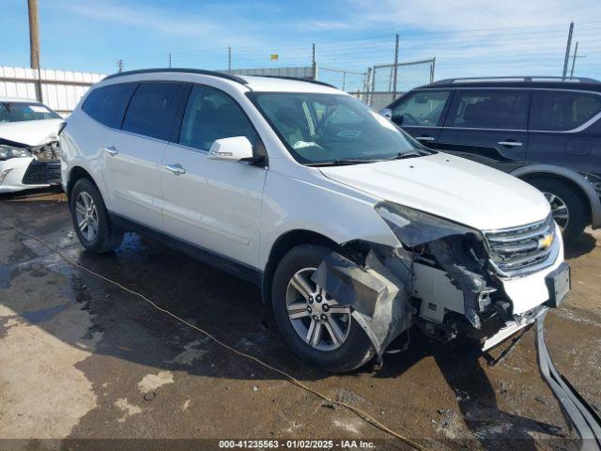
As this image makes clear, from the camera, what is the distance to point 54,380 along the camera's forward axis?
301 centimetres

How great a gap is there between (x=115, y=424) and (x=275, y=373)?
1009 mm

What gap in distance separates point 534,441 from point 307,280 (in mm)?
1571

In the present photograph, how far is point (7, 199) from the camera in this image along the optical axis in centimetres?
795

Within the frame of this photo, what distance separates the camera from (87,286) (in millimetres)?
4453

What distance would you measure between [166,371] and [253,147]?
1.64 m

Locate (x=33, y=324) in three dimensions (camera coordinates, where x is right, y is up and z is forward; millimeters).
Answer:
(-2060, -764, 3688)

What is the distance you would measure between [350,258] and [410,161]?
3.88 ft

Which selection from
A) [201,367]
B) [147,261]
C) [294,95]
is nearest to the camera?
[201,367]

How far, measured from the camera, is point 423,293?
276cm

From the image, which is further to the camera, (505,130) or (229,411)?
(505,130)

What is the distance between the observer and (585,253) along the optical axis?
5863mm

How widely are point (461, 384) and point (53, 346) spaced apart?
2824mm

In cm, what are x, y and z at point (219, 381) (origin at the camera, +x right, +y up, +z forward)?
(-52, -99, 305)

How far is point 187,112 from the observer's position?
404 cm

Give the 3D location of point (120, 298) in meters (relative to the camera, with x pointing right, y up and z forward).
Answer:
(-1.58, -0.64, 4.21)

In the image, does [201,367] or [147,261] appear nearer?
[201,367]

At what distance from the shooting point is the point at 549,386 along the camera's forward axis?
9.30 ft

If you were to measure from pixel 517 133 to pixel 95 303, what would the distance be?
502cm

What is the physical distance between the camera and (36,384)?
9.71 ft

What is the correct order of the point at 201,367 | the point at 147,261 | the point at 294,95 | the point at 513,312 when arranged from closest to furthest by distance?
1. the point at 513,312
2. the point at 201,367
3. the point at 294,95
4. the point at 147,261

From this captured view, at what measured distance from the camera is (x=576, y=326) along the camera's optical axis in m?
3.98

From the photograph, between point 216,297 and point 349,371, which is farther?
point 216,297
